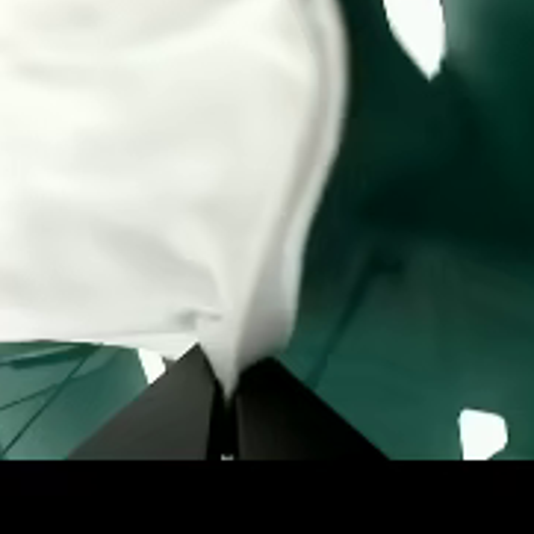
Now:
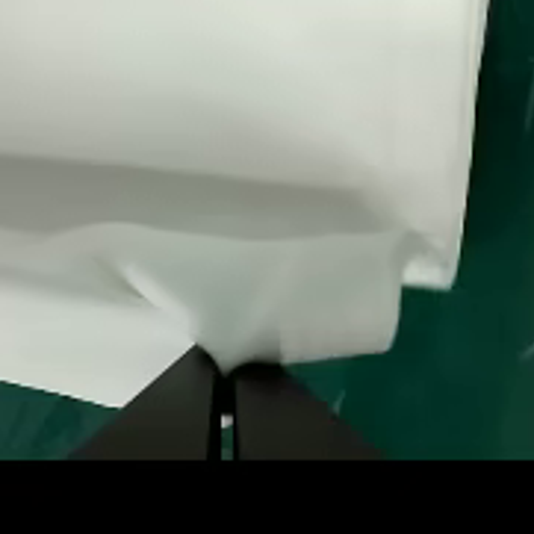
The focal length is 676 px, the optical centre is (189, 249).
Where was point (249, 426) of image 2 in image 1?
on the gripper
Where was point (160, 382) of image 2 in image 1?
on the gripper
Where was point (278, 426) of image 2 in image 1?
on the gripper
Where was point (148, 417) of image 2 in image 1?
on the gripper
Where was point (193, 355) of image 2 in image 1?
on the gripper
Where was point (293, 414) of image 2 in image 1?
on the gripper
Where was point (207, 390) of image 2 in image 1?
on the gripper
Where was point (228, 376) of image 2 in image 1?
on the gripper
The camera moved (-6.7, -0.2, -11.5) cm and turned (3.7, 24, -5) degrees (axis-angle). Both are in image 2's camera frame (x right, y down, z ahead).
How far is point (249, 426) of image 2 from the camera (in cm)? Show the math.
Match in image 1: it moves with the camera, so can't triangulate
Depth ≈ 12.1 cm
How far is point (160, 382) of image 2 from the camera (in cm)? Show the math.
Match in image 1: it moves with the camera, so can't triangulate
Depth ≈ 13.4 cm
